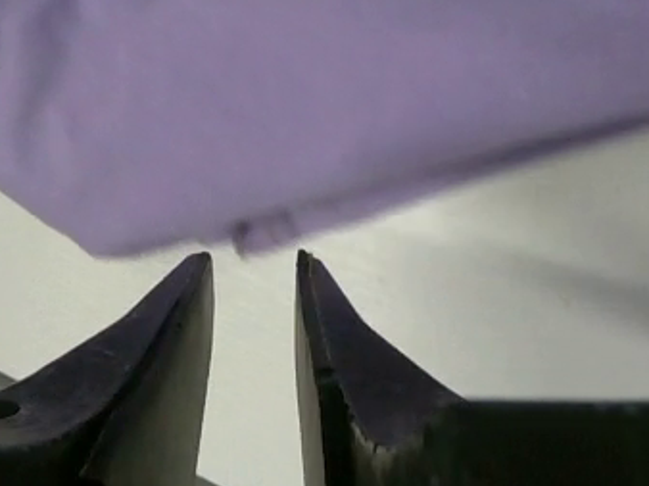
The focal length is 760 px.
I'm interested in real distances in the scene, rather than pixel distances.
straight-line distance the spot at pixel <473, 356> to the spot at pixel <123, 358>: 14.4cm
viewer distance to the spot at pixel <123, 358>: 9.3cm
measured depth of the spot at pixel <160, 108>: 23.2cm
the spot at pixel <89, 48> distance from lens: 23.5cm
